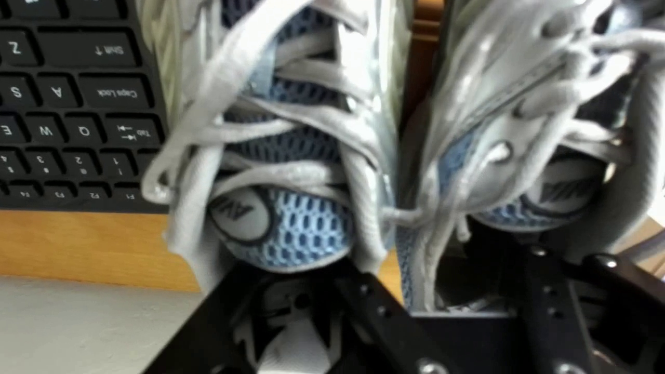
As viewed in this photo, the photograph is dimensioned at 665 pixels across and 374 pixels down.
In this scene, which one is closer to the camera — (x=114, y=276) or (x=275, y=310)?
(x=275, y=310)

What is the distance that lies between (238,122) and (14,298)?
321 mm

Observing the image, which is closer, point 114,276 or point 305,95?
point 305,95

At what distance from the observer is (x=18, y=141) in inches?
7.24

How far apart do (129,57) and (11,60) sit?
1.99 inches

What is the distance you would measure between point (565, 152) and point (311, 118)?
0.235 feet

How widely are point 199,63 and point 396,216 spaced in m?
0.065

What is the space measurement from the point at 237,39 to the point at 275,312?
7.7 cm

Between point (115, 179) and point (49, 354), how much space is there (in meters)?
0.183

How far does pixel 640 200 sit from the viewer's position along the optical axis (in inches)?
4.08

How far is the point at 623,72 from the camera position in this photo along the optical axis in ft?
0.301

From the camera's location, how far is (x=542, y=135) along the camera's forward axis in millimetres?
96

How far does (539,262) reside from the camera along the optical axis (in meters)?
0.113

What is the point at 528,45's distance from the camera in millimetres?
92

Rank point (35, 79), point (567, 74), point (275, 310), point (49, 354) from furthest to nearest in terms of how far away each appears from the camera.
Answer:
point (49, 354) > point (35, 79) > point (275, 310) > point (567, 74)

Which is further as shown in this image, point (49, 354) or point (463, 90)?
point (49, 354)

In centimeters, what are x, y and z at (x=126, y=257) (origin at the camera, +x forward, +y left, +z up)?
(27.8, 15.2, -5.1)

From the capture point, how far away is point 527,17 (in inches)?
3.61

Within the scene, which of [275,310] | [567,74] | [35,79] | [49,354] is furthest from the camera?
[49,354]

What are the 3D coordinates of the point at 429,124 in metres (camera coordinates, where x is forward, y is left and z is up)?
(0.109, -0.027, 0.018)

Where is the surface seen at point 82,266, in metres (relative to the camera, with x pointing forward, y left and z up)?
(0.287, 0.190, -0.059)

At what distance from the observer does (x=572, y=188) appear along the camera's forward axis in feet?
0.358

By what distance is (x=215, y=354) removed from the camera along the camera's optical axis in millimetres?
81
